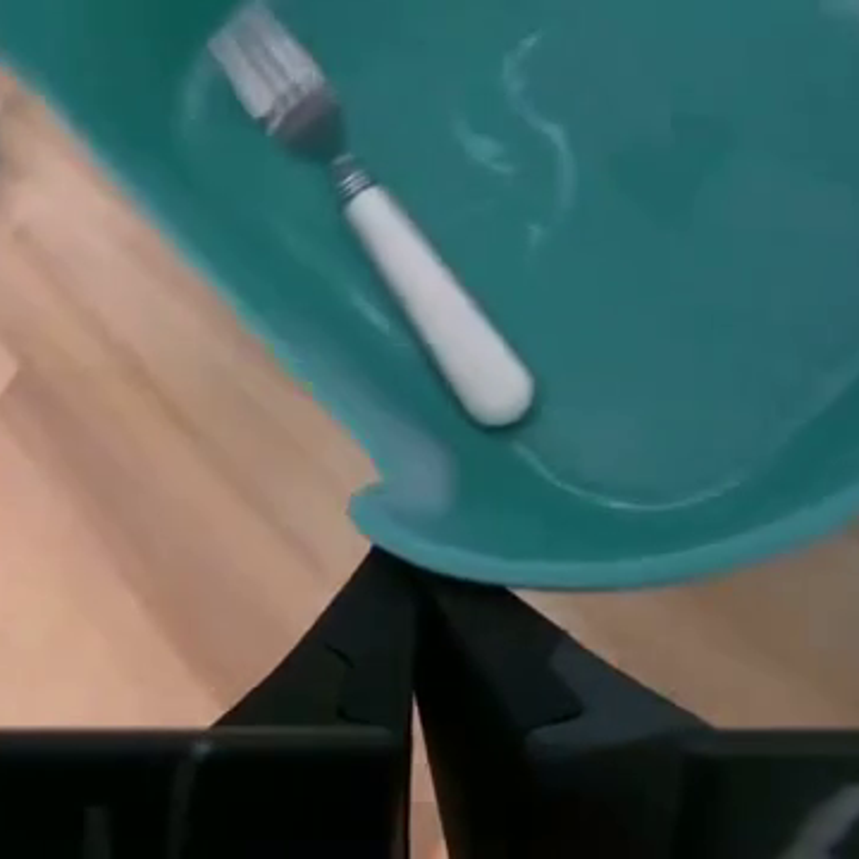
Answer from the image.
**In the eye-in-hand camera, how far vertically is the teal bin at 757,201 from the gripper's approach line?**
up by 4.3 centimetres

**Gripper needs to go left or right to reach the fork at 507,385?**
right

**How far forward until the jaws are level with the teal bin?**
roughly 9.6 centimetres

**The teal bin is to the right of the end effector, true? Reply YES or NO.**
YES

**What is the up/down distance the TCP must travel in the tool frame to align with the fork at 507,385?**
up by 0.1 centimetres

